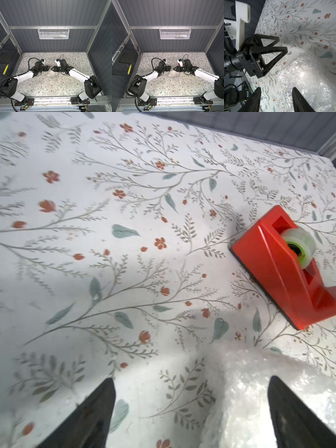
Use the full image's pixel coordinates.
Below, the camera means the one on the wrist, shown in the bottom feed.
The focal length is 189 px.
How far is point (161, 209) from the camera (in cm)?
26.3
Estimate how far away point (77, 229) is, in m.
0.209
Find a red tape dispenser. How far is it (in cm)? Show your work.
Pixel: (279, 274)
Opposite edges: (254, 223), (331, 317)
Size in the image = √((331 - 254)² + (317 - 223)²) = 122 px
True size ≈ 14.5 cm
Distance from the camera = focal length × true size / size in the image = 189 × 14.5 / 122 = 22.5 cm
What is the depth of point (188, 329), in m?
0.215
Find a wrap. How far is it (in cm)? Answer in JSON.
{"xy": [250, 402], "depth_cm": 14.7}
